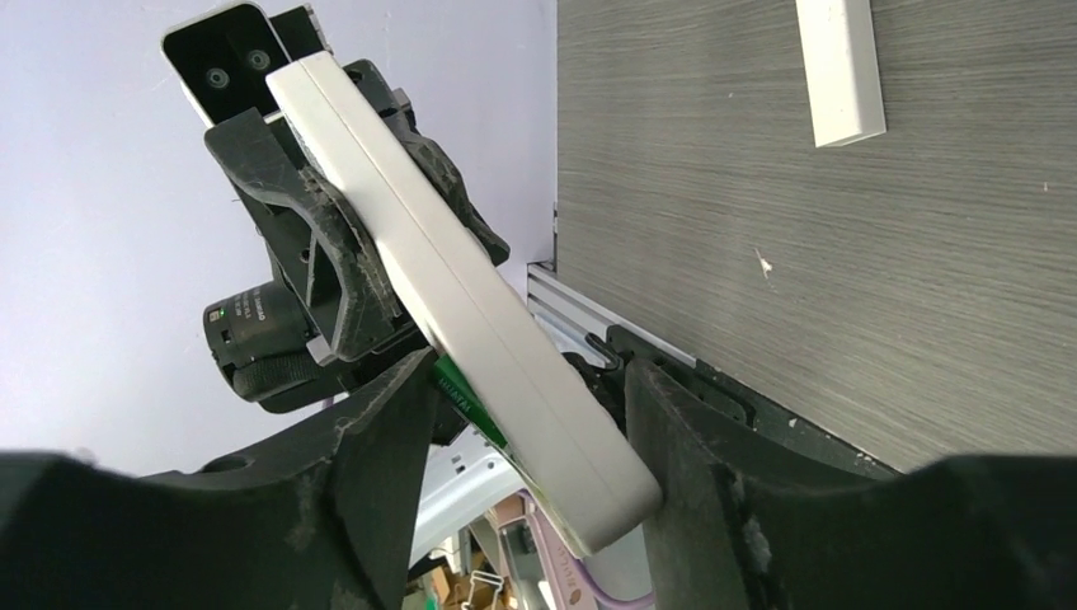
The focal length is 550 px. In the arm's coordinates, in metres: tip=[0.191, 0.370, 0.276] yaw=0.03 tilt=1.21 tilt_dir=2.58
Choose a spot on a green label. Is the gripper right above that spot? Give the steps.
Green label: at (462, 388)
Going straight down, the gripper lands at: (1046, 271)
Error right in the image ≈ 0.019 m (measured parallel to the ground, though from here the point appears left of the landing spot)
Error up in the image ≈ 0.008 m (measured parallel to the ground, though from here the point appears below the landing spot)
Image right, in the arm's axes = (cos(yaw), sin(yaw)) = (cos(0.03), sin(0.03)) = (1.000, 0.030)
Image up, in the arm's axes = (-sin(yaw), cos(yaw)) = (-0.030, 1.000)
Move = error right · image right + error up · image up = 0.019 · (1.000, 0.030) + 0.008 · (-0.030, 1.000) = (0.019, 0.009) m
Target = tip + move = (0.191, 0.370) + (0.019, 0.009) = (0.210, 0.379) m
Length of the move = √(0.019² + 0.009²) = 0.021 m
Lined up (within 0.02 m)? 0.021 ≥ 0.02, so no
